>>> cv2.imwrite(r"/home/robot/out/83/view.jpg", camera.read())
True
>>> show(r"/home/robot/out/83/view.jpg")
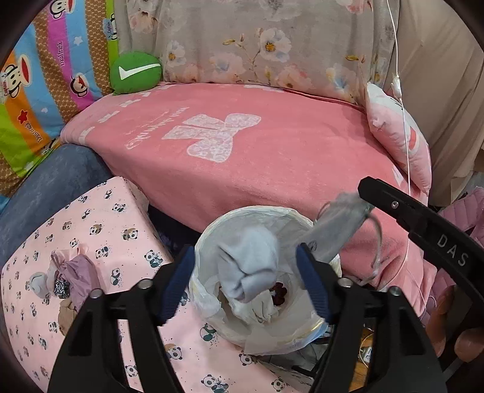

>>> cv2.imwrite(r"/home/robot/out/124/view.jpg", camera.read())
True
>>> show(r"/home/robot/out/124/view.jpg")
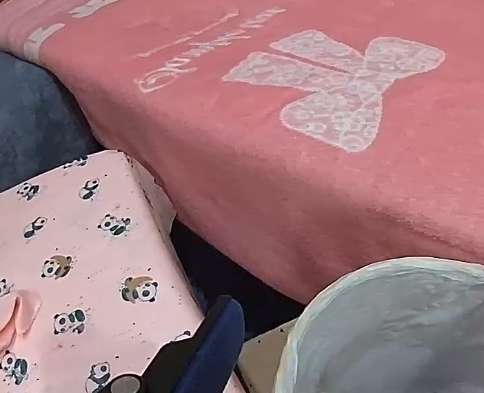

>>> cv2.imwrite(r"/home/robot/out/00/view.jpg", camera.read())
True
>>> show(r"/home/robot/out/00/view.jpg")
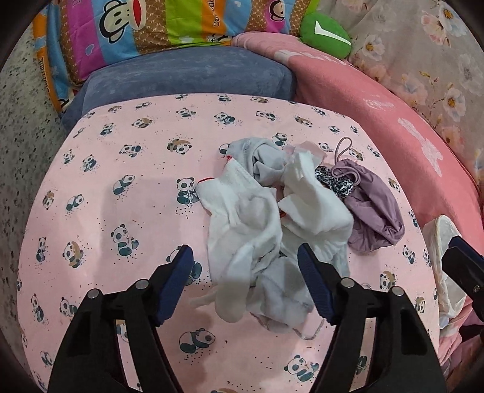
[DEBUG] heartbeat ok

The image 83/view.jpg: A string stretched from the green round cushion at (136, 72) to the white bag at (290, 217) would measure 117.4 cm.
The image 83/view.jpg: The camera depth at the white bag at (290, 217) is 34.6 cm.
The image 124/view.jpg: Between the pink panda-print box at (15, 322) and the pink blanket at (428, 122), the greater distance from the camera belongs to the pink blanket.
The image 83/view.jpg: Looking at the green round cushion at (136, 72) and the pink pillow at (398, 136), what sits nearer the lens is the pink pillow.
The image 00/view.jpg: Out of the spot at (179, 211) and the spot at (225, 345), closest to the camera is the spot at (225, 345).
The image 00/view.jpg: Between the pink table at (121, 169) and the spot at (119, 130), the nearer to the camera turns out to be the pink table at (121, 169).
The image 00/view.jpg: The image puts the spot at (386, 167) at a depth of 30.2 cm.
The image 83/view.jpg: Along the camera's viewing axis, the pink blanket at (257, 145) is 44.8 cm out.
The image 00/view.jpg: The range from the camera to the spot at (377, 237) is 16.8 cm.
